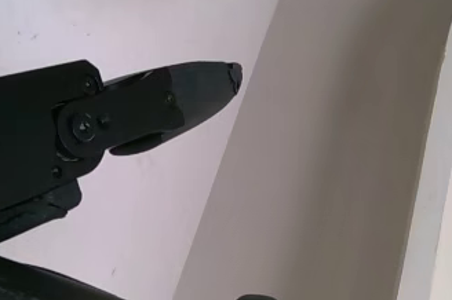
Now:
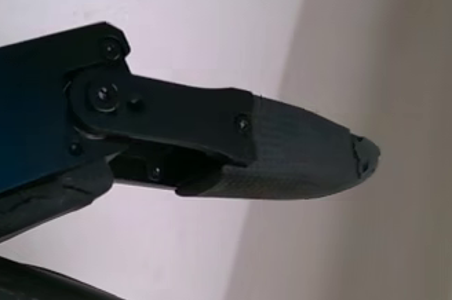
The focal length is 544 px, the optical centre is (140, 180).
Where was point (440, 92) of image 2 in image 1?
[379, 163]
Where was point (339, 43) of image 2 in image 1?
[290, 108]
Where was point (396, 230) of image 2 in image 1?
[330, 290]
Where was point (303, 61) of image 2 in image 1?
[256, 121]
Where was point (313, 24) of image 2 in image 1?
[267, 88]
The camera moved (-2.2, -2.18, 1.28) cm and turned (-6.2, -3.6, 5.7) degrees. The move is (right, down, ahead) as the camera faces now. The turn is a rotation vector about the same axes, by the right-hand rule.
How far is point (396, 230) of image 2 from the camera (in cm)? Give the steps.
In image 1: (330, 290)
Lens distortion: small
Corrected for the turn = (330, 290) rotated by (6.2, 3.6, -5.7) degrees = (373, 211)
Shift in x = 373 - 396 = -23 px
Pixels from centre = 373 - 140 = 233 px
Depth = (focal length * move right - pixels from centre * move ahead) / shift = (544 * (-2.2) - 233 * 1.28) / (-23) = (-1196.8 - 298.24) / (-23) = -1495.04 / (-23) = 65.0 cm
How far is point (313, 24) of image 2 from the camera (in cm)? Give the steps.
In image 1: (267, 88)
Lens distortion: small
Corrected for the turn = (267, 88) rotated by (6.2, 3.6, -5.7) degrees = (294, 9)
Shift in x = 294 - 313 = -19 px
Pixels from centre = 294 - 140 = 154 px
Depth = (focal length * move right - pixels from centre * move ahead) / shift = (544 * (-2.2) - 154 * 1.28) / (-19) = (-1196.8 - 197.12) / (-19) = -1393.92 / (-19) = 73.4 cm
